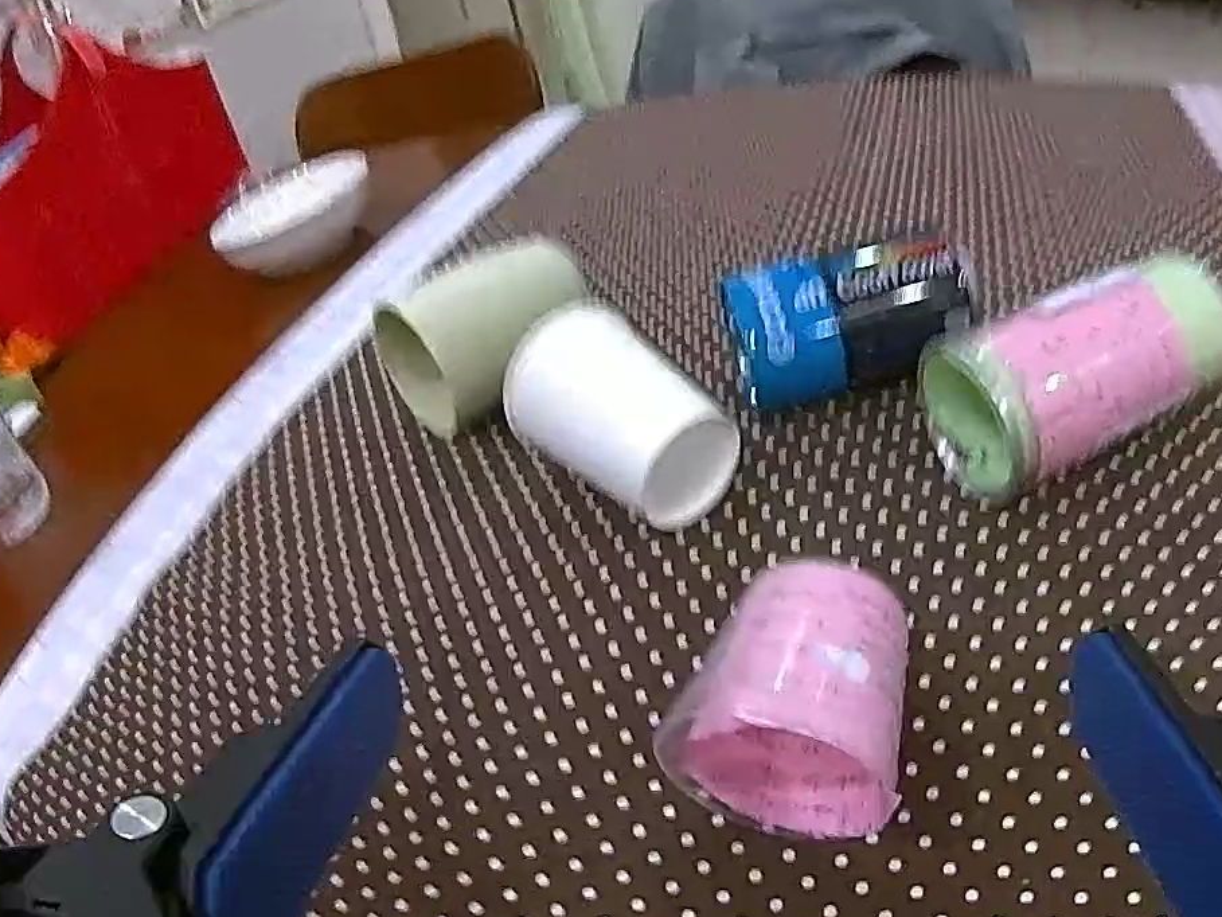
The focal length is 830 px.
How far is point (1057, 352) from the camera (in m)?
0.292
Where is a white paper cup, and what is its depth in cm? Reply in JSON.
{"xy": [594, 397], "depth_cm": 33.2}
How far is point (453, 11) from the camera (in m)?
2.200
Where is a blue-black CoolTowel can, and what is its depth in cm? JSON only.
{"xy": [826, 324], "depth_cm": 35.3}
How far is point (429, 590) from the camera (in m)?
0.334
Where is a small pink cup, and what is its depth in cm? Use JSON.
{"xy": [788, 725], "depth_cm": 19.7}
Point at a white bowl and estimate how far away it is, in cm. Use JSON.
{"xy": [296, 221], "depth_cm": 62.3}
